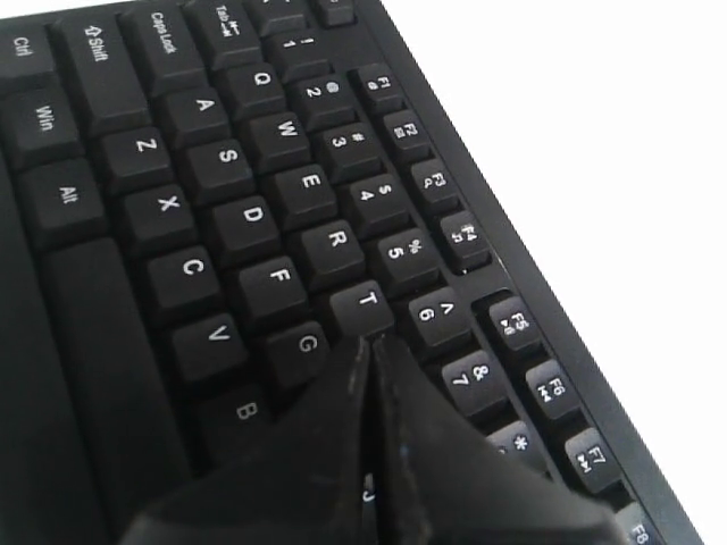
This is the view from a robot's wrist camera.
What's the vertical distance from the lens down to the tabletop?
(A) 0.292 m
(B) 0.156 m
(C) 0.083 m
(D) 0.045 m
(B) 0.156 m
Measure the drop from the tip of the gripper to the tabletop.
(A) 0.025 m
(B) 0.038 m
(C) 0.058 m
(B) 0.038 m
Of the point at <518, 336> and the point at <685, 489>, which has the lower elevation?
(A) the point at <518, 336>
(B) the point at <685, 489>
(B) the point at <685, 489>
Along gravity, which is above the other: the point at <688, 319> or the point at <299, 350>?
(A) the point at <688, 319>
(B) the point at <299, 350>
(B) the point at <299, 350>
